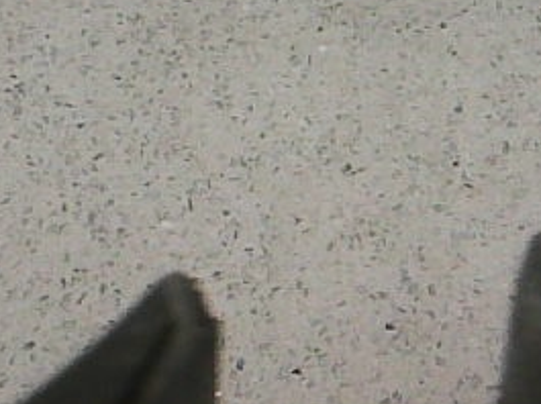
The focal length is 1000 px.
camera to the spot at column 415, row 254 distance pls
Answer in cm. -> Looks like 29.3cm.
Depth estimate for the spot at column 456, row 123, please. Answer in cm. -> About 31.0cm.
Along the viewing direction, how far away is the spot at column 162, row 92? Answer in cm. -> That's 32.8cm.
i need the depth for the spot at column 237, row 176
Answer in cm. -> It's roughly 31.1cm from the lens.
In this picture, how far from the camera is the spot at column 27, row 62? Answer in cm. -> The depth is 34.0cm.
From where this photo was taken, how far away is the spot at column 286, row 3? Answer in cm. -> I'd say 33.9cm.
